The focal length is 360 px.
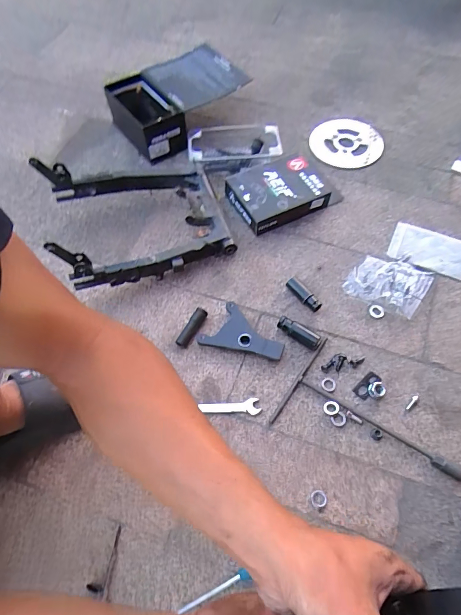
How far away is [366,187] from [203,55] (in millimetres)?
472

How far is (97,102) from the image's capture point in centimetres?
94.9

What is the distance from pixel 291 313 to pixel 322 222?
0.228 meters

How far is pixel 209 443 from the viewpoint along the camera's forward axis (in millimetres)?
250

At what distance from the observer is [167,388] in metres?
0.274

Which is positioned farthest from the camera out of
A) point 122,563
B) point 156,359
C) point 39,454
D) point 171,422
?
point 39,454

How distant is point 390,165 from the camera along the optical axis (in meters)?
0.858

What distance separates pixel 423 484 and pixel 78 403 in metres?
0.502

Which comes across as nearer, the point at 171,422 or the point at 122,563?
the point at 171,422

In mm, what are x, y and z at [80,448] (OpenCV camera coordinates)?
(-231, 219, 546)

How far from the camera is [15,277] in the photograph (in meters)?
0.224

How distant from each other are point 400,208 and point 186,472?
2.469 ft

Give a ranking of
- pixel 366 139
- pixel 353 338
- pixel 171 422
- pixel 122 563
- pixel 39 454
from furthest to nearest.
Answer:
pixel 366 139, pixel 353 338, pixel 39 454, pixel 122 563, pixel 171 422

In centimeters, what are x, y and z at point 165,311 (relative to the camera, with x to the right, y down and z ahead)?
(-12.0, 0.9, 67.0)

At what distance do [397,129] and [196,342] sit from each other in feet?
2.411

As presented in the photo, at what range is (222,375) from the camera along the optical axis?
0.606m

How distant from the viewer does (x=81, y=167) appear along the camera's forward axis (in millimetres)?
883

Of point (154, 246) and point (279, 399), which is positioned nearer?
point (279, 399)

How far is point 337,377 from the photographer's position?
1.953 ft

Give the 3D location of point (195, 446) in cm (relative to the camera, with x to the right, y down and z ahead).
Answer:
(-2.4, 9.8, 24.6)

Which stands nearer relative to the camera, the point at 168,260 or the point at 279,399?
the point at 279,399

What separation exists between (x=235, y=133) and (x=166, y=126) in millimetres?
149

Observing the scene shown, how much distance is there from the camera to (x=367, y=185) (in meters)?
0.826
